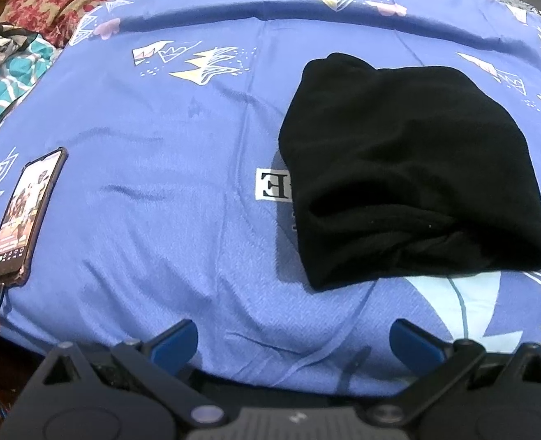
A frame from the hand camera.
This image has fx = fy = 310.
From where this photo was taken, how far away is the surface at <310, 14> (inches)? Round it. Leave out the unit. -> 20
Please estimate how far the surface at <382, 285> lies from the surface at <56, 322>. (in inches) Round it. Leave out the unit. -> 9
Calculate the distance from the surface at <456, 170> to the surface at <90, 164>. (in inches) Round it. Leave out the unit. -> 12
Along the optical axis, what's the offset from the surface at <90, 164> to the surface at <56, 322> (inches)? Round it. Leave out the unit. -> -3
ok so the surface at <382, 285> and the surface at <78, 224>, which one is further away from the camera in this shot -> surface at <78, 224>
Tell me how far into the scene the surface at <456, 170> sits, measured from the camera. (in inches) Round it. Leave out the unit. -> 6
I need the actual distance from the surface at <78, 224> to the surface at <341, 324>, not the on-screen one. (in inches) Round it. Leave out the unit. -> 9
